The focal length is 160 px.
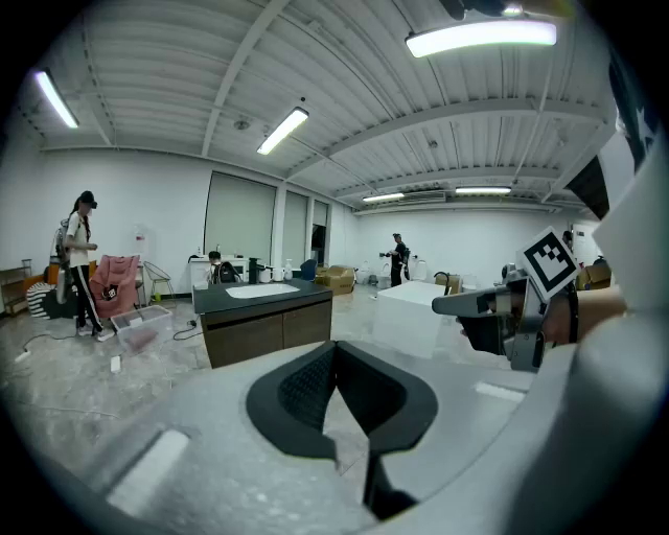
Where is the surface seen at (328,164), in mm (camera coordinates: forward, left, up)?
(3052, 116, 2190)

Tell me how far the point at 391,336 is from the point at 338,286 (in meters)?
2.102

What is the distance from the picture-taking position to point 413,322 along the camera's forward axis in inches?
59.46

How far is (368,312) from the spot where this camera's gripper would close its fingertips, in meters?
2.724

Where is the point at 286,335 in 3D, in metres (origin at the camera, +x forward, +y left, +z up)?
(0.822, 0.264, -0.393)

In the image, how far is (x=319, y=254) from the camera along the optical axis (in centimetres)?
521.2

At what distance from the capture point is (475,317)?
0.156 m

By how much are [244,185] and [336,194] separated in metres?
2.651

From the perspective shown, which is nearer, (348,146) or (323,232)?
(348,146)

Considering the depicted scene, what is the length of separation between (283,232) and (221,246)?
1.598 meters

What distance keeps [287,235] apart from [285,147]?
2175mm

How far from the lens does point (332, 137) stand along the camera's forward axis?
2.209 m

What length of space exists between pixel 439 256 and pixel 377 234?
84.67 inches

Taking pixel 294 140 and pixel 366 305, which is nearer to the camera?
pixel 294 140

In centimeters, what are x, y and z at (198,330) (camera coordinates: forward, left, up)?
(146.3, 162.8, -77.6)

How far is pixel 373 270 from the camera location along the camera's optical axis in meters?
5.477

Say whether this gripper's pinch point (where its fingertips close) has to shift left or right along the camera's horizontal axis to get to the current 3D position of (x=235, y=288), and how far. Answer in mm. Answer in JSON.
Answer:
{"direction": "left", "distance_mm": 607}

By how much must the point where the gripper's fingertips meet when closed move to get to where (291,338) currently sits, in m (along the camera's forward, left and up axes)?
(0.735, 0.255, -0.362)

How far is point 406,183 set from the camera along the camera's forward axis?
323.6cm

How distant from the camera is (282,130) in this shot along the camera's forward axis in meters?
1.612

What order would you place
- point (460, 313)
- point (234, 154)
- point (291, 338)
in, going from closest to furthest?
point (460, 313) < point (291, 338) < point (234, 154)

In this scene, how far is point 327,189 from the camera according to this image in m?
4.438

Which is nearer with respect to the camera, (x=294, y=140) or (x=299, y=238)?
(x=294, y=140)

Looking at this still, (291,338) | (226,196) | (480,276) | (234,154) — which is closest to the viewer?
(291,338)

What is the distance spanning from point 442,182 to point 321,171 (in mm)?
2964

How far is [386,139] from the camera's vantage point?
82.74 inches

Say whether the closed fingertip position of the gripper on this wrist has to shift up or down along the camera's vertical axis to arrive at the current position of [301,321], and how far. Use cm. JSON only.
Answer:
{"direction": "down", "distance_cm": 27.4}
